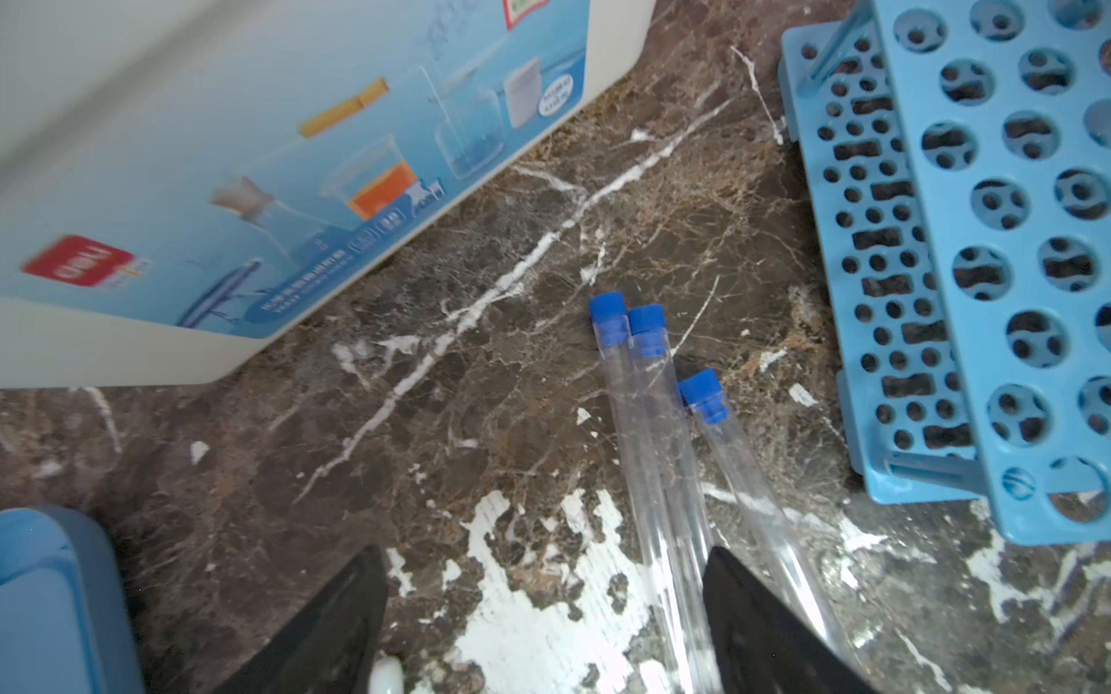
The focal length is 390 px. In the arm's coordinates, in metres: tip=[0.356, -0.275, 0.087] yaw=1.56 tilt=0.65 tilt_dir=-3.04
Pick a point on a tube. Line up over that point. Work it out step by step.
Tube: at (800, 591)
Spot straight below the gripper: (553, 503)
Gap right in the image ~ 0.099 m
Gap up in the image ~ -0.030 m
Image right, in the arm's axes = (cos(yaw), sin(yaw)) = (cos(1.56), sin(1.56)) = (0.011, 1.000)
Image up, in the arm's axes = (-sin(yaw), cos(yaw)) = (-1.000, 0.011)
Move = gap right * image right + gap up * image up = 0.099 * (0.011, 1.000) + (-0.030) * (-1.000, 0.011) = (0.031, 0.099) m
New position = tip + move = (0.356, -0.275) + (0.031, 0.099) = (0.387, -0.176) m
Distance to move = sqrt(0.031**2 + 0.099**2) = 0.104 m
Lined up before the move (within 0.02 m)? 0.104 >= 0.02, so no
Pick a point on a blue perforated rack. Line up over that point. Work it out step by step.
Blue perforated rack: at (946, 102)
Spot straight below the gripper: (553, 503)
Gap right in the image ~ 0.130 m
Gap up in the image ~ 0.126 m
Image right, in the arm's axes = (cos(yaw), sin(yaw)) = (cos(1.56), sin(1.56)) = (0.011, 1.000)
Image up, in the arm's axes = (-sin(yaw), cos(yaw)) = (-1.000, 0.011)
Move = gap right * image right + gap up * image up = 0.130 * (0.011, 1.000) + 0.126 * (-1.000, 0.011) = (-0.125, 0.131) m
New position = tip + move = (0.356, -0.275) + (-0.125, 0.131) = (0.231, -0.144) m
Distance to move = sqrt((-0.125)**2 + 0.131**2) = 0.181 m
Lined up before the move (within 0.02 m)? 0.181 >= 0.02, so no
